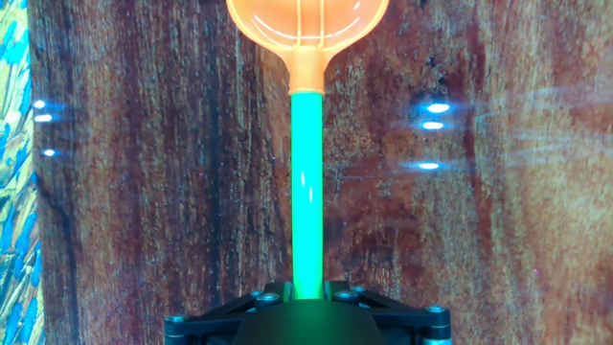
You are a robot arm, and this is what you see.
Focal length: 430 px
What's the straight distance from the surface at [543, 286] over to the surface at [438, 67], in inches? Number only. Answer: 9.0
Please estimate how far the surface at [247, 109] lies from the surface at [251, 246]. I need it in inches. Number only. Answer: 4.9
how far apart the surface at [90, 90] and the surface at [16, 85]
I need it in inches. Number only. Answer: 2.5
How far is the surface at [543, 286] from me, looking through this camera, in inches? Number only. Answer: 16.3
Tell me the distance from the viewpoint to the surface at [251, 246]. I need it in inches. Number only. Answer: 15.7
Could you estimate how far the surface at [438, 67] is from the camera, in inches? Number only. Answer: 15.1
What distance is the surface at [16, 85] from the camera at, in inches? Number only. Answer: 14.7
